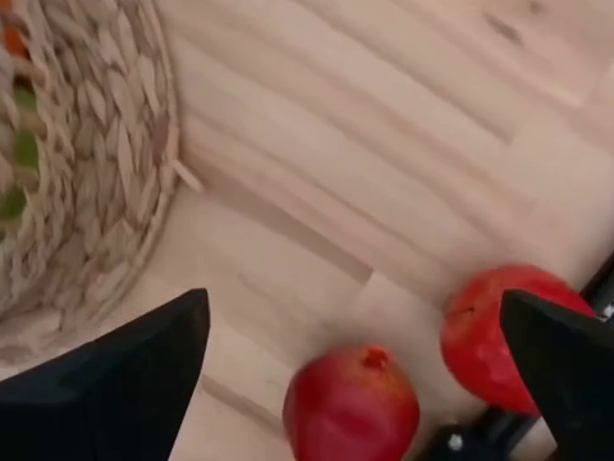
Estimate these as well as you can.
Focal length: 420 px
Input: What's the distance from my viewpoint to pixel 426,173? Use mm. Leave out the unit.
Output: 262
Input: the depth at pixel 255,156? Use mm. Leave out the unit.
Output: 278
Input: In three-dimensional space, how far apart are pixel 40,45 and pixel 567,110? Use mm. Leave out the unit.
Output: 297
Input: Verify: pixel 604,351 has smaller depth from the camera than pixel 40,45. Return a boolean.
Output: true
